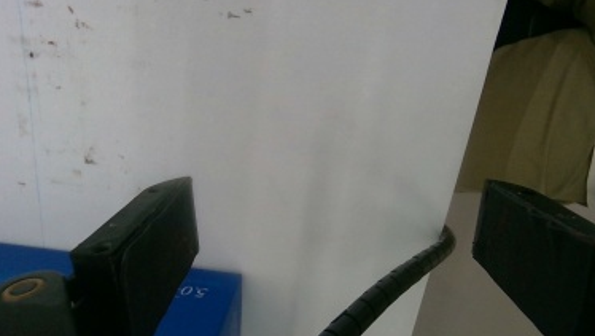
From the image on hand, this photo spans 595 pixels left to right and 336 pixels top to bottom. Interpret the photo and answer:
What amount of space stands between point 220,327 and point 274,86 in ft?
0.51

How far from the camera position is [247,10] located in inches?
8.44

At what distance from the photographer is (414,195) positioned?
0.24 m

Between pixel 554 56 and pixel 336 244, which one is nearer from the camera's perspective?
pixel 336 244

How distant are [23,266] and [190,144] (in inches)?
5.93

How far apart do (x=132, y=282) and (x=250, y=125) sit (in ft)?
0.58

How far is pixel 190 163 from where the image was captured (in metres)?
0.24

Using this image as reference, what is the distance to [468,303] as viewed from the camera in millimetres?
934

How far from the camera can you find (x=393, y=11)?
20.9cm

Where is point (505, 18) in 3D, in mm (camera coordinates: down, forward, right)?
(-164, 375, 227)

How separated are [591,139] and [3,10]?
0.46m

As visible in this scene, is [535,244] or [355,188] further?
[355,188]

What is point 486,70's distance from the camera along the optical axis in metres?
0.21

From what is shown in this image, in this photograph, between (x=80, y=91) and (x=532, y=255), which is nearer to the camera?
(x=532, y=255)

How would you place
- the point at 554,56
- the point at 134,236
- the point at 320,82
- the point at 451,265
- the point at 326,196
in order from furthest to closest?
the point at 451,265 > the point at 554,56 > the point at 326,196 > the point at 320,82 > the point at 134,236

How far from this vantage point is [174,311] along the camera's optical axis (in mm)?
224

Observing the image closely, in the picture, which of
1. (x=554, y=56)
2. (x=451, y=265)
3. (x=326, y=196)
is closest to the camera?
(x=326, y=196)

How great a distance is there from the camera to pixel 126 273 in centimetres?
6.3

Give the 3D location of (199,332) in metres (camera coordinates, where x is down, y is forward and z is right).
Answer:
(0.100, 0.210, -0.060)

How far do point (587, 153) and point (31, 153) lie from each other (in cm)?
45.3

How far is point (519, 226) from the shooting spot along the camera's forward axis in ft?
0.26

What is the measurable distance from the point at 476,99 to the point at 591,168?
0.587ft

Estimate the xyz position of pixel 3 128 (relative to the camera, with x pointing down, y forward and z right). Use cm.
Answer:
(-2.8, 24.5, -20.7)
